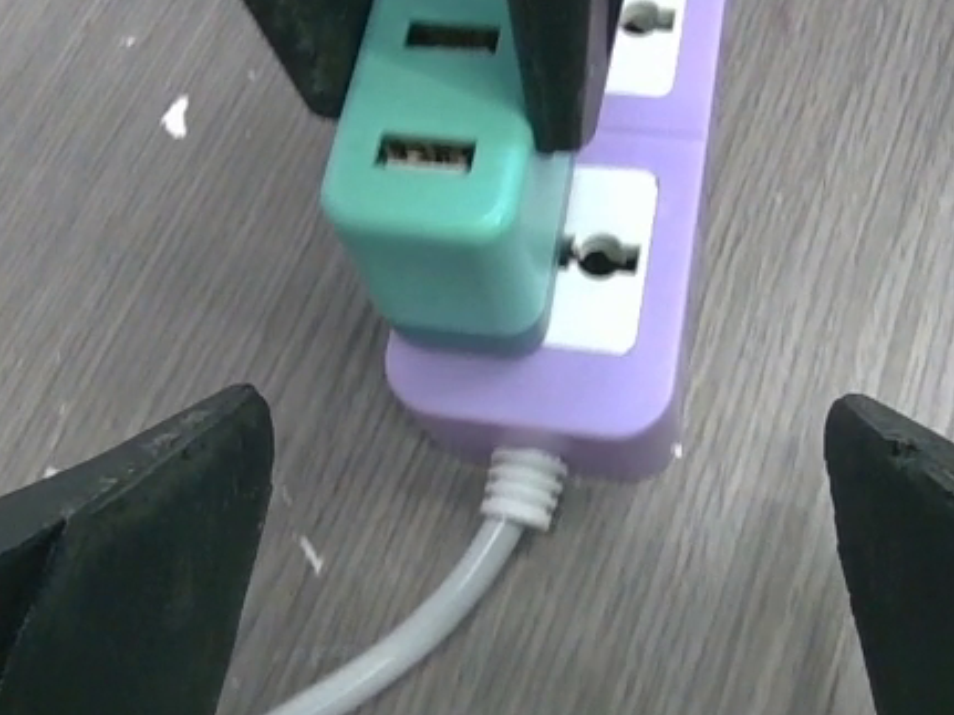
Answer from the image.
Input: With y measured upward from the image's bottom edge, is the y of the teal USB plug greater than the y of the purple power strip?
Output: yes
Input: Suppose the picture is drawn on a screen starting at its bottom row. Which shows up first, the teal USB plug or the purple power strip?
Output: the purple power strip
